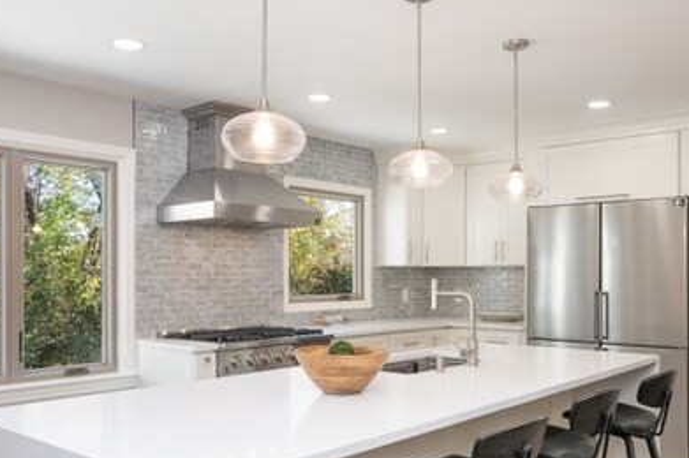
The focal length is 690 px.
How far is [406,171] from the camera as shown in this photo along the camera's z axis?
2911 mm

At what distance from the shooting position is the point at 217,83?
402 centimetres

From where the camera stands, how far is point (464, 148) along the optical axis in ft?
19.5

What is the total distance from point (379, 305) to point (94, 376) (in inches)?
101

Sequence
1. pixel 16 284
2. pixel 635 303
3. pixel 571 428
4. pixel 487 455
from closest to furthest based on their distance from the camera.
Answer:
1. pixel 487 455
2. pixel 571 428
3. pixel 16 284
4. pixel 635 303

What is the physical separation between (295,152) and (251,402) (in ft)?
2.73

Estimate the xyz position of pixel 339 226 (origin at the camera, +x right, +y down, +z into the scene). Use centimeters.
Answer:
(-4, -2, 578)

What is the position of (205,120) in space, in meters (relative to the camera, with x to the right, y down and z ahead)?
(-0.87, -0.68, 4.50)

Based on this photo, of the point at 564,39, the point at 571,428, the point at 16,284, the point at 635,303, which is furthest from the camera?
the point at 635,303

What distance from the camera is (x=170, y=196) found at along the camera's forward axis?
4.44m

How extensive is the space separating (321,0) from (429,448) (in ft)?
5.92

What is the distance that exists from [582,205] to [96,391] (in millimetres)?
3486

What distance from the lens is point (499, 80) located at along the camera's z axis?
3887 mm

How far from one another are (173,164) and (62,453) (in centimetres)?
311

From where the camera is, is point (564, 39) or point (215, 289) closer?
point (564, 39)

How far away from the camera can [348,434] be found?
1739mm

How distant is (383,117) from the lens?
15.7 feet

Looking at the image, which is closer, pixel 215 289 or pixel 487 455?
pixel 487 455

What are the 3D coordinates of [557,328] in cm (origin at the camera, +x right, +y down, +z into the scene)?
(158, 74, 499)

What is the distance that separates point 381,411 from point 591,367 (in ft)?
4.58

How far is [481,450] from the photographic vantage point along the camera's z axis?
1.92 m

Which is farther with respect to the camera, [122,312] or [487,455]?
[122,312]

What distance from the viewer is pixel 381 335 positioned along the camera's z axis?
5.08 meters
